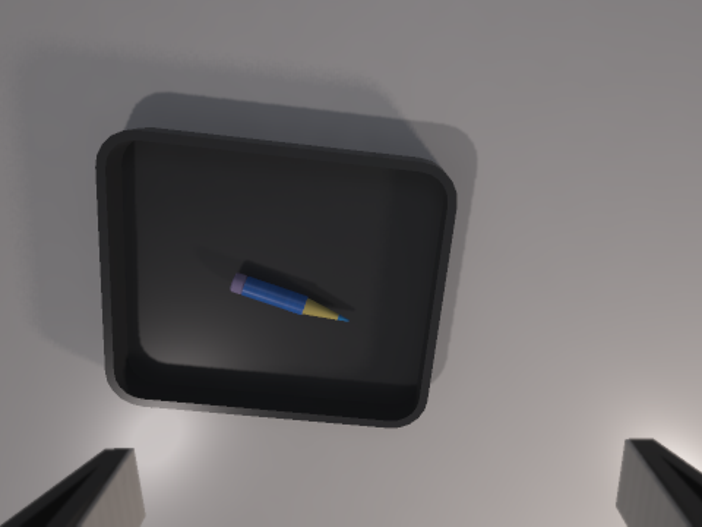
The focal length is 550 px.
After a 20 centimetres push forward along its pointing axis, is the end effector still shy of the spot at (350, 233)? True or false?
Answer: true
How far to go forward till I'm level with the tray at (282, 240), in cm?
Answer: 28.4 centimetres from the fingertips.
So if I just push forward from here, do I pass within 3 centimetres of the tray? True or false?
Answer: false
